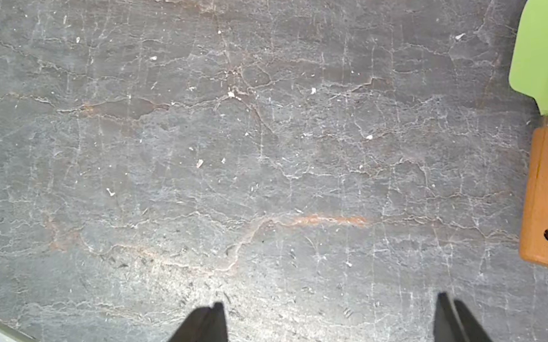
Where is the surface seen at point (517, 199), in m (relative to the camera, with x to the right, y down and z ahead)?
(0.168, 0.018, 0.276)

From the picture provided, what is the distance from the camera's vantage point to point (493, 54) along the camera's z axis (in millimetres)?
278

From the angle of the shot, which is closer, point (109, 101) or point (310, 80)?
point (310, 80)

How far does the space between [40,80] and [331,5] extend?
0.819ft

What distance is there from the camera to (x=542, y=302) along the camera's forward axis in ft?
0.899

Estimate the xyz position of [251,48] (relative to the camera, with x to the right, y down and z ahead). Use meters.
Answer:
(-0.016, -0.091, 0.324)

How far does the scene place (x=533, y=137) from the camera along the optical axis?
263mm

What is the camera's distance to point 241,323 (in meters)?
0.326

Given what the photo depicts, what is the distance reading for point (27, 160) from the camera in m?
0.373

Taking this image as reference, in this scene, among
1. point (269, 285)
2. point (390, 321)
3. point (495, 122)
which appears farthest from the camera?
point (269, 285)

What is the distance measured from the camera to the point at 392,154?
0.974ft

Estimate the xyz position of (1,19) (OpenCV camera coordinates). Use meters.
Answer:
(-0.235, -0.126, 0.382)

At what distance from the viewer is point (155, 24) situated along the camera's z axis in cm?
34.5

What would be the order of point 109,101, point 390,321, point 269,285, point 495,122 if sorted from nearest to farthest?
point 495,122
point 390,321
point 269,285
point 109,101

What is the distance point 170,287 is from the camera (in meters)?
0.340

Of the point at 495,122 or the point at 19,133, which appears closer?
the point at 495,122

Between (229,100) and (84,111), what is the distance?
124 mm

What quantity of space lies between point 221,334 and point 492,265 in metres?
0.239

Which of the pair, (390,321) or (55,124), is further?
(55,124)

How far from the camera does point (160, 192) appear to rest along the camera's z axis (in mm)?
343

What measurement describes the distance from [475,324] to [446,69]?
23.8 centimetres

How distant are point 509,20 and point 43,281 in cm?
40.1

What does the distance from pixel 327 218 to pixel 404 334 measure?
3.48 inches
